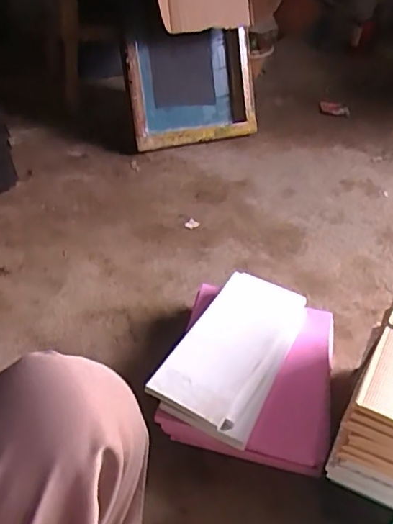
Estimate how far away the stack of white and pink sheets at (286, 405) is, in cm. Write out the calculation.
Edges: (158, 406), (329, 449)
True size ≈ 27.1 cm
Size in the image = √((329 − 158)² + (449 − 406)²) = 176 px
Focal length ≈ 540 px
Depth = focal length × true size ÷ size in the image = 540 × 27.1 ÷ 176 = 83.1 cm
